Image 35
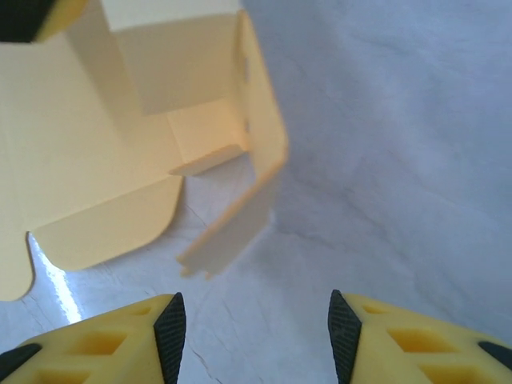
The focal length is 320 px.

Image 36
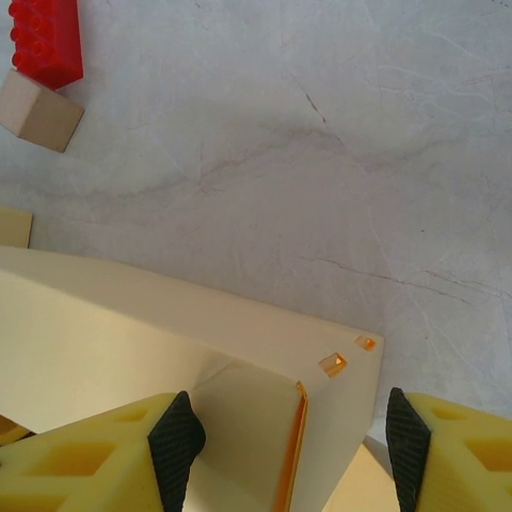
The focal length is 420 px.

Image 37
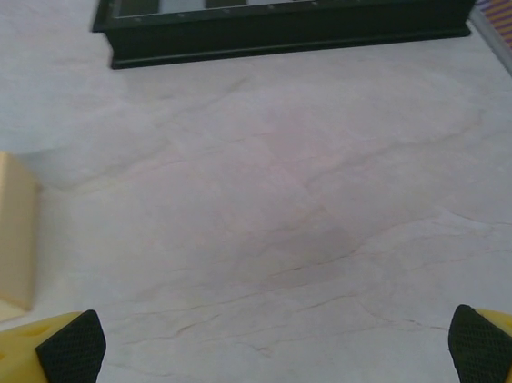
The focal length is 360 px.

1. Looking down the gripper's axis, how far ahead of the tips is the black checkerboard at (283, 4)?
29.7 centimetres
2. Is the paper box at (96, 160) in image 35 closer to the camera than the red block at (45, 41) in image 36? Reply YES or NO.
YES
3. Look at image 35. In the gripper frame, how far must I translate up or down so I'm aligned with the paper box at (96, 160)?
0.4 centimetres up
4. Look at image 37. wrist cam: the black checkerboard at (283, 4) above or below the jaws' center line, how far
8.6 centimetres up
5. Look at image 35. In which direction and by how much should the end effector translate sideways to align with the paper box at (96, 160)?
10.0 centimetres left
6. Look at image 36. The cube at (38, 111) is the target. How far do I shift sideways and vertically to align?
13.5 centimetres left / 4.4 centimetres up
